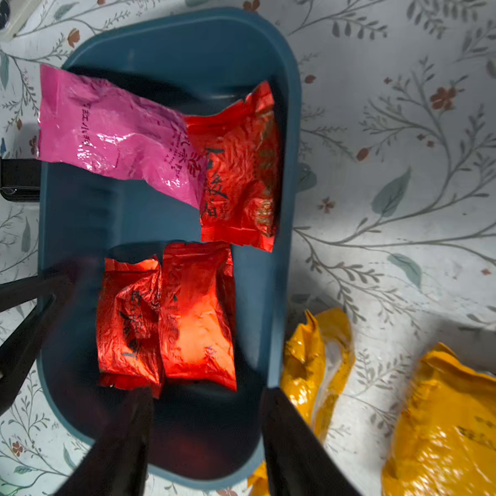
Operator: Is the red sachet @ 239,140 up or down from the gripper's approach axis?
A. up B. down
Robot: A. up
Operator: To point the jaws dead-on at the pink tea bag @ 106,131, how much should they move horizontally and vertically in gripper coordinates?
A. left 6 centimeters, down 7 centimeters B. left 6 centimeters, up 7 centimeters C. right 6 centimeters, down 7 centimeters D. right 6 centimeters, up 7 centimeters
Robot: B. left 6 centimeters, up 7 centimeters
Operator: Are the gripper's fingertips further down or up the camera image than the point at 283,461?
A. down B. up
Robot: B. up
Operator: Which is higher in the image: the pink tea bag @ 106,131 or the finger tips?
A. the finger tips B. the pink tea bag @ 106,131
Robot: B. the pink tea bag @ 106,131
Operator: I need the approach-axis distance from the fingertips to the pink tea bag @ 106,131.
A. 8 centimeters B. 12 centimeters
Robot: B. 12 centimeters
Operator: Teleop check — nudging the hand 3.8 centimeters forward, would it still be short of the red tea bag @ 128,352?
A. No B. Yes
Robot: B. Yes
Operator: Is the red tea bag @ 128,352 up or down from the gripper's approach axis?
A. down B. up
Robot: A. down
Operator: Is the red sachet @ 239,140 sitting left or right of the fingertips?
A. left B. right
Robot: B. right
